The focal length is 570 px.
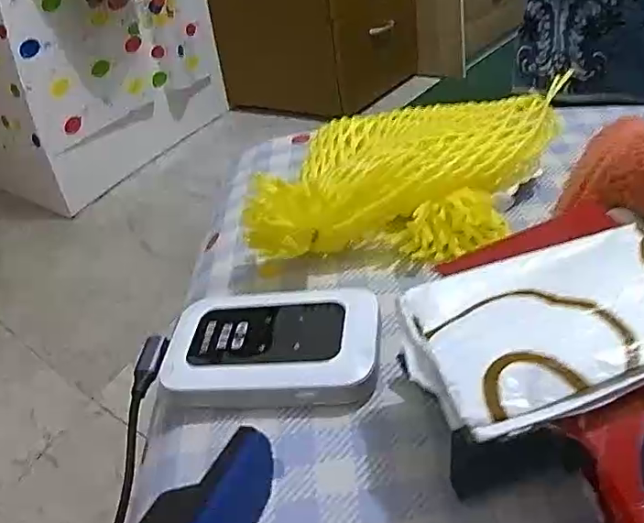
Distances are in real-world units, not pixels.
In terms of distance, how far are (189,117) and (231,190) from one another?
4.150 feet

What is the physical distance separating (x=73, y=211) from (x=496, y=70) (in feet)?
4.213

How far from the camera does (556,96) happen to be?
58.6cm

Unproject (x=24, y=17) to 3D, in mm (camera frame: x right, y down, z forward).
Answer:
(-713, -547, 1083)

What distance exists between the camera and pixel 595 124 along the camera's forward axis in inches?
15.51

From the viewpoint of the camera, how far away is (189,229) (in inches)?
47.32

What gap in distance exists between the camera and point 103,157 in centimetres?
138.3

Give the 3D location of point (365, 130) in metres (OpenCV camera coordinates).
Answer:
(0.027, -0.089, 0.376)

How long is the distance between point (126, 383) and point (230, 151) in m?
0.762

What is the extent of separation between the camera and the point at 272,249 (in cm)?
27.7

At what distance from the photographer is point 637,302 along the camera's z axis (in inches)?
6.04

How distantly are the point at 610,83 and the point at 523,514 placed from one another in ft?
1.810

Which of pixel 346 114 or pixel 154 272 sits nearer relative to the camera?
pixel 154 272

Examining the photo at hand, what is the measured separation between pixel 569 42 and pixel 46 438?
0.932 metres

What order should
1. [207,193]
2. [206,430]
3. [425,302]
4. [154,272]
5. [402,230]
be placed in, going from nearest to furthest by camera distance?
1. [425,302]
2. [206,430]
3. [402,230]
4. [154,272]
5. [207,193]

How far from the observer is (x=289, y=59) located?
4.786ft

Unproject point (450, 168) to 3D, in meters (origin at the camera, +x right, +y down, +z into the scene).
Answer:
(0.064, -0.047, 0.280)

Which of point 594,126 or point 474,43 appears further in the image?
point 474,43

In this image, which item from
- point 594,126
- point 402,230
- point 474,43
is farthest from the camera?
point 474,43

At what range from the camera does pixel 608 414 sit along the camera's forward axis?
0.145m

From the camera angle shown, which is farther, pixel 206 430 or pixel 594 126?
pixel 594 126

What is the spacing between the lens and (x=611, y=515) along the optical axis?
141 millimetres

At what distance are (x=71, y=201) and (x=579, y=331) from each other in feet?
4.605
